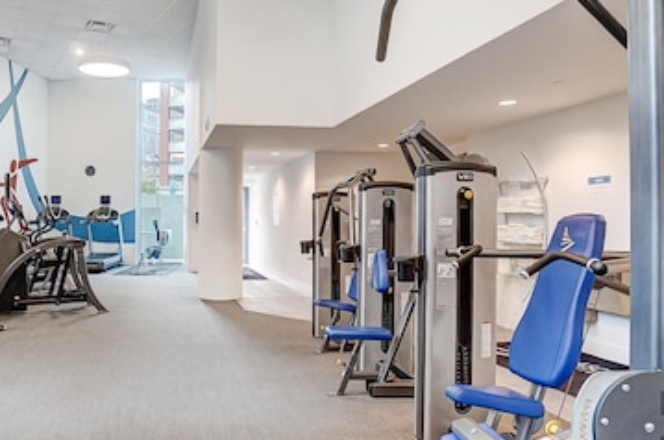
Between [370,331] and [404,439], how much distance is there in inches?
37.2

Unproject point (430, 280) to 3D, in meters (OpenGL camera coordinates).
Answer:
(0.51, -0.33, -3.18)

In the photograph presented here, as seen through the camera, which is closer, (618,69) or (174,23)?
(618,69)

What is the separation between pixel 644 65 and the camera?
4.04ft

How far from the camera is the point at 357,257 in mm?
4893

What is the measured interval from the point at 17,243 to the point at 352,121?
4.32 metres

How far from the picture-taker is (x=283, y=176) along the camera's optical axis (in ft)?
38.2

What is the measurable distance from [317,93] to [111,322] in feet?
11.7

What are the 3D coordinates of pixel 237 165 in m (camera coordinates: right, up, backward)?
(-1.47, 0.83, -8.48)

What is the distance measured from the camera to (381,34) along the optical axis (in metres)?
2.10

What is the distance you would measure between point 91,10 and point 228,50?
3.81 meters

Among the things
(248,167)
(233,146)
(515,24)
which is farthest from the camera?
(248,167)

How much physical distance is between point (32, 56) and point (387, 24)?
36.7ft

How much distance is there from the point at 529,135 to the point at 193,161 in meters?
6.80

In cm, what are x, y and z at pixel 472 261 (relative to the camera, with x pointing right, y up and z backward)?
(74, -23, -321)

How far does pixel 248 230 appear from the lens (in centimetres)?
1717

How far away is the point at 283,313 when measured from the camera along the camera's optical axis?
7503mm

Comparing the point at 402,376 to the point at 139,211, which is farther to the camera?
the point at 139,211

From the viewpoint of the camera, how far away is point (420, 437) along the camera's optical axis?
10.3 feet

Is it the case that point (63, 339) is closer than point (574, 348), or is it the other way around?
point (574, 348)

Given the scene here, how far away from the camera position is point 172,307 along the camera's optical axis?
755cm

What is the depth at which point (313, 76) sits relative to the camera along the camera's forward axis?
253 inches

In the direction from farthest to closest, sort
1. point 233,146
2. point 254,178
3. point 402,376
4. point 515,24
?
point 254,178, point 233,146, point 402,376, point 515,24
